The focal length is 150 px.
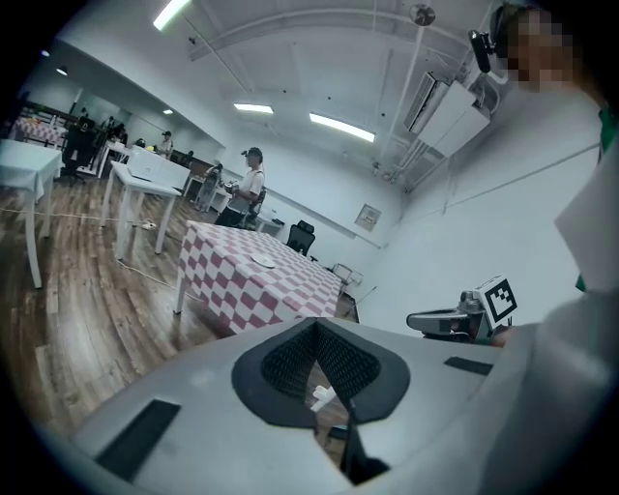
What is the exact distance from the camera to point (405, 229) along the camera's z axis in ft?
8.292

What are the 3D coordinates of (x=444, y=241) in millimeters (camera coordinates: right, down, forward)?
(1399, -65, 1247)

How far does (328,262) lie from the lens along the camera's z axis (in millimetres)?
3542

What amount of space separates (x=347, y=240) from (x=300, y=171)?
7.021 ft

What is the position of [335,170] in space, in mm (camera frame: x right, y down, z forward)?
(559, -1928, 3402)

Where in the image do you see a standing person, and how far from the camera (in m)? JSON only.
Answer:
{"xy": [250, 184], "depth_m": 1.737}

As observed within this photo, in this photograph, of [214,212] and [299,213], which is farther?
[214,212]

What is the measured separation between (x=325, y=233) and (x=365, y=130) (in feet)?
7.582

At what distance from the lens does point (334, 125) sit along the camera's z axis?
2012 mm

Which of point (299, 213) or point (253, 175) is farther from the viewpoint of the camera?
point (299, 213)

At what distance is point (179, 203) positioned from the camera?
303.7 centimetres

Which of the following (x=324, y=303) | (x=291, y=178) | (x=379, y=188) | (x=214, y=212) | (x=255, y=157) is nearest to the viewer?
(x=324, y=303)

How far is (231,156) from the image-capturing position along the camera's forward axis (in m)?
3.836

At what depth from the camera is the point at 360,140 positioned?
2.619 metres

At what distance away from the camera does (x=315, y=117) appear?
6.598 ft

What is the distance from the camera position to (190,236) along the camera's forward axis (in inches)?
28.35

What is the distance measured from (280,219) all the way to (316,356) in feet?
12.446

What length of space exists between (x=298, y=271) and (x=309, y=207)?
2.763 meters

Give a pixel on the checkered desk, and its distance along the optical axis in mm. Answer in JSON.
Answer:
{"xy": [254, 275], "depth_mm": 649}
